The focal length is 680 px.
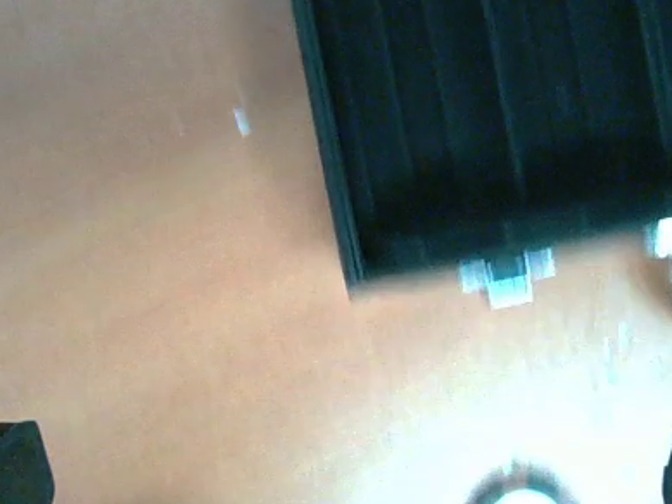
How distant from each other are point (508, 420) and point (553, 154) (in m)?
0.09

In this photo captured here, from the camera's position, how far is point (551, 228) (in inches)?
7.19

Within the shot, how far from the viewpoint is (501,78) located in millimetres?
198

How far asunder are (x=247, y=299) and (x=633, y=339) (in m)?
0.12

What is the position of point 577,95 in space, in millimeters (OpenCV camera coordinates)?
(72, -46, 196)

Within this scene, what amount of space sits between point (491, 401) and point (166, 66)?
150 millimetres

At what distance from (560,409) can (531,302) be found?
0.120ft

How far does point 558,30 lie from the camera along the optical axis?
0.19 metres

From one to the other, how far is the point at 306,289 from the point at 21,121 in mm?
106

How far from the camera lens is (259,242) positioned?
217 millimetres

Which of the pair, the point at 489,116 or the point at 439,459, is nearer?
the point at 489,116

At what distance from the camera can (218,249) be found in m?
0.22

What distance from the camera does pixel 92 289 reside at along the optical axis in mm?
220

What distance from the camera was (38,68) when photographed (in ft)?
0.70

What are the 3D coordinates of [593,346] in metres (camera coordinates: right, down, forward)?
(0.083, 0.030, 0.218)

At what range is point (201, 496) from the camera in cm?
22.5

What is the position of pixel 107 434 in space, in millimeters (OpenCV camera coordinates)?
(-74, 59, 224)

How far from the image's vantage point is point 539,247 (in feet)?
0.60

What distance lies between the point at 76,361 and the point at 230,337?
0.166ft
